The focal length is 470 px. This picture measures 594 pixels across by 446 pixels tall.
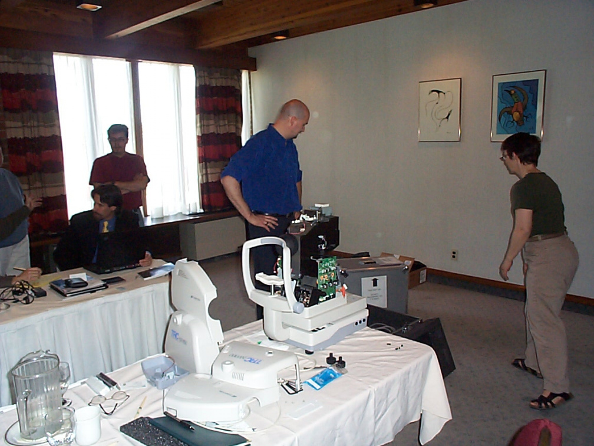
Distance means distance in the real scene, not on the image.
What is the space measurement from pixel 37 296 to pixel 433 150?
11.4ft

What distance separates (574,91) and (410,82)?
141 centimetres

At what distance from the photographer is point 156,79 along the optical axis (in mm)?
5035

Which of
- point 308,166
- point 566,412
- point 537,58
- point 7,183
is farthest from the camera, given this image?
point 308,166

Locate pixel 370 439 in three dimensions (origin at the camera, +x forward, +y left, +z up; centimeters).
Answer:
(147, -23, -67)

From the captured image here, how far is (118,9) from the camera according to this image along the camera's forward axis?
417cm

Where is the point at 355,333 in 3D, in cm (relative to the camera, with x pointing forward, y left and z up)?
(182, -22, -42)

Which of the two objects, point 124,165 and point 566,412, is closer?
point 566,412

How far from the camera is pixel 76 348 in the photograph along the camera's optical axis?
2.27 m

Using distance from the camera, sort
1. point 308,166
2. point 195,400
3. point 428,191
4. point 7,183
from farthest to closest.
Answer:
1. point 308,166
2. point 428,191
3. point 7,183
4. point 195,400

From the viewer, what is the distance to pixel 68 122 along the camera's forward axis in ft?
14.5

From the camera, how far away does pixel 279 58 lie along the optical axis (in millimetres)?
5570

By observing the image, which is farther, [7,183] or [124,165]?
[124,165]

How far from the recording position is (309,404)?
1.35m

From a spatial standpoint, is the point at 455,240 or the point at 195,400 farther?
the point at 455,240

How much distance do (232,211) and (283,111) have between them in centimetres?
315

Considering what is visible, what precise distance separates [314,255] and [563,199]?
2.77 meters

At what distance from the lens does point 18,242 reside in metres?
3.06

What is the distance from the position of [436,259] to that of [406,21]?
2269mm

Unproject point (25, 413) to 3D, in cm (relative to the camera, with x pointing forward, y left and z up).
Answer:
(124, 71, -50)

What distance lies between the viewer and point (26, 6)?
158 inches

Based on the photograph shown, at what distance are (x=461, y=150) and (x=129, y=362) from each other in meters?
3.25

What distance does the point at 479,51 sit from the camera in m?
4.02
